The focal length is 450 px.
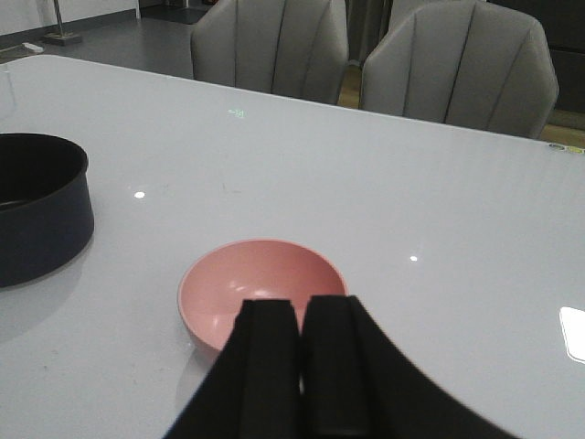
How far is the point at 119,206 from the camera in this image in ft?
1.793

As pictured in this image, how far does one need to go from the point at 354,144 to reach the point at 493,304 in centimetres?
38.5

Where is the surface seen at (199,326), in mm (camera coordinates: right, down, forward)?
(-72, 94, 364)

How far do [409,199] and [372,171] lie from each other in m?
0.086

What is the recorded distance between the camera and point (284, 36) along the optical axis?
1341mm

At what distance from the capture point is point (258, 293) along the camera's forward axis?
40.7 centimetres

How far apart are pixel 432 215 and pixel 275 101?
0.451 m

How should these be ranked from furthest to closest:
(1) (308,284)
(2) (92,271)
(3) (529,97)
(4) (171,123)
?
(3) (529,97)
(4) (171,123)
(2) (92,271)
(1) (308,284)

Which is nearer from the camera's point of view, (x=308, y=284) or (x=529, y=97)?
(x=308, y=284)

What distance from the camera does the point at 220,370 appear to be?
0.086 metres

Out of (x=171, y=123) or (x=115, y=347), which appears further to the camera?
(x=171, y=123)

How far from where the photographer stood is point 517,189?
0.665 meters

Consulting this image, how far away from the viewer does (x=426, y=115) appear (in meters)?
1.248

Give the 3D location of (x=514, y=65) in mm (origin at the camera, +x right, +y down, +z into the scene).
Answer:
(550, -351, 1110)

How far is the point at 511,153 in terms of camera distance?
77.7 centimetres

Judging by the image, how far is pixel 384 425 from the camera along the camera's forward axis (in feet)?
0.238

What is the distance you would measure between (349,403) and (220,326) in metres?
0.311

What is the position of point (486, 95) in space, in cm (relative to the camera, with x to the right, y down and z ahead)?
(50.6, -29.1, 116.4)

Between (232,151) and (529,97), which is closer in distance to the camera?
(232,151)

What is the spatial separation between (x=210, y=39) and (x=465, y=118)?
75.3 centimetres

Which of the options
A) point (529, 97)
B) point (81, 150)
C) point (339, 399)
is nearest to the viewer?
point (339, 399)

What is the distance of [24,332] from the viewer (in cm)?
37.8

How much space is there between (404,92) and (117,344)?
105.1 cm
